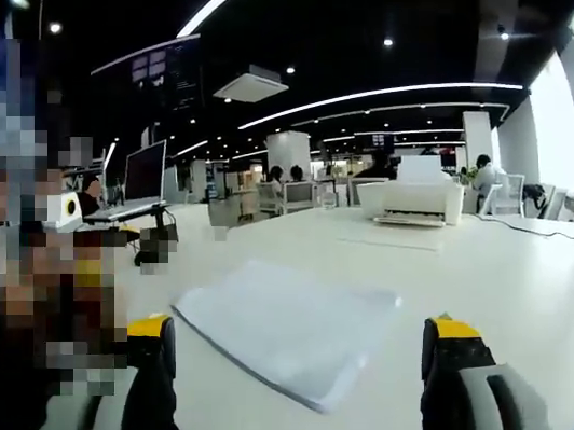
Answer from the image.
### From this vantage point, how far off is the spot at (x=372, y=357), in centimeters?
The depth is 18.5 centimeters.

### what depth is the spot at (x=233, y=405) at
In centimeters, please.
That's 13.9 centimeters.

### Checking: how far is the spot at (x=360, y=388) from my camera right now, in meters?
It's about 0.148 meters away.

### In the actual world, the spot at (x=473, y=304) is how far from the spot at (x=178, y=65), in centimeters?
~113.0 centimeters

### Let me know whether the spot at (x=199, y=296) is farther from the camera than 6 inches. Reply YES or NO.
YES

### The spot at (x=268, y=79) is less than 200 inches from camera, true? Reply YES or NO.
YES

